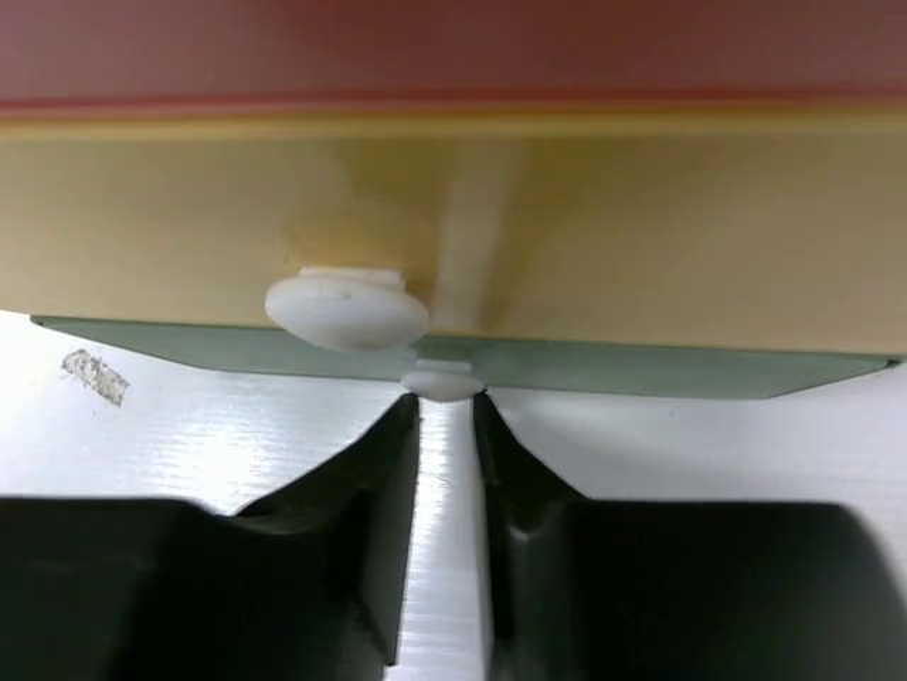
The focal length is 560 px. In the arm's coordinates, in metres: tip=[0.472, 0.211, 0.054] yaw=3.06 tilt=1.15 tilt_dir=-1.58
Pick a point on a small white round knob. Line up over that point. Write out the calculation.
Small white round knob: pixel (337, 308)
Going straight down, the gripper lands at: (444, 407)
Offset right in the image ~ 0.000 m
Offset up in the image ~ 0.004 m
Image right, in the arm's axes = (cos(yaw), sin(yaw)) = (cos(3.06), sin(3.06)) = (-0.997, 0.082)
Image up, in the arm's axes = (-sin(yaw), cos(yaw)) = (-0.082, -0.997)
Move = offset right * image right + offset up * image up = 0.000 * (-0.997, 0.082) + 0.004 * (-0.082, -0.997) = (0.000, -0.004) m
New position = tip + move = (0.472, 0.211) + (0.000, -0.004) = (0.472, 0.207) m
Length of the move = sqrt(0.000**2 + (-0.004)**2) = 0.004 m
Already lined up (within 0.02 m)? 0.004 < 0.02, so yes
